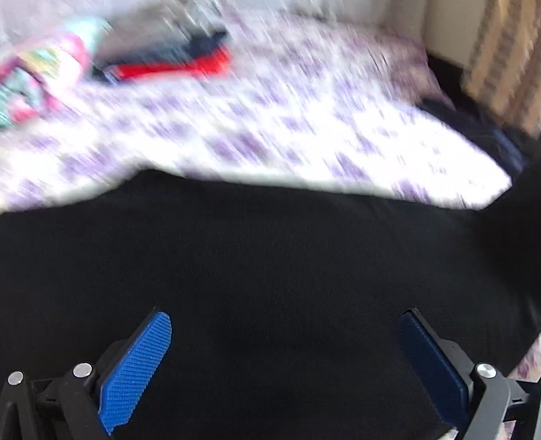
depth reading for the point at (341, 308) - 15.7 centimetres.
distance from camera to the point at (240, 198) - 20.6 centimetres.
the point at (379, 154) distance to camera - 33.0 centimetres.
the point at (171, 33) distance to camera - 40.7 centimetres.
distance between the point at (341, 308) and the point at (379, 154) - 24.1 centimetres.
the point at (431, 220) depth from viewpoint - 22.5 centimetres.
